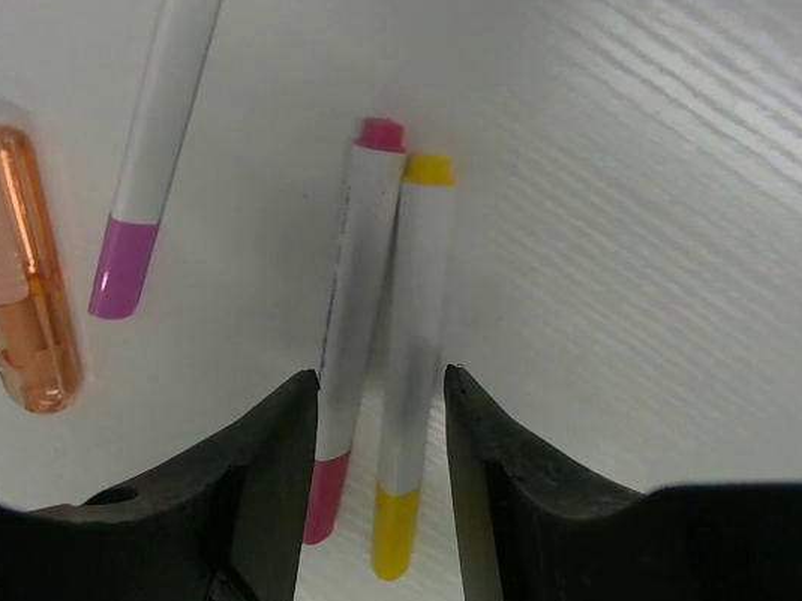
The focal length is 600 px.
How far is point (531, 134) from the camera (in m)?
0.143
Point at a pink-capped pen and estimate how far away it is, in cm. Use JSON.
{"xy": [351, 301], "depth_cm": 15.6}
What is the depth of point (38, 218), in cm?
16.5
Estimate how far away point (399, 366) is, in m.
0.164
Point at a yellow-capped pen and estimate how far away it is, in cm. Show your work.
Position in the image: (414, 316)
Endpoints: (387, 365), (436, 369)
Apparent size = sqrt((436 - 387)^2 + (369 - 365)^2) = 49 px
Actual size: about 1.4 cm
Distance = focal length * actual size / apparent size = 600 * 1.4 / 49 = 17.1 cm
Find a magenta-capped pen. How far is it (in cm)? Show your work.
Position in the image: (161, 120)
Endpoints: (132, 119), (183, 133)
Apparent size = sqrt((183 - 132)^2 + (133 - 119)^2) = 53 px
Actual size: about 1.3 cm
Distance = focal length * actual size / apparent size = 600 * 1.3 / 53 = 14.7 cm
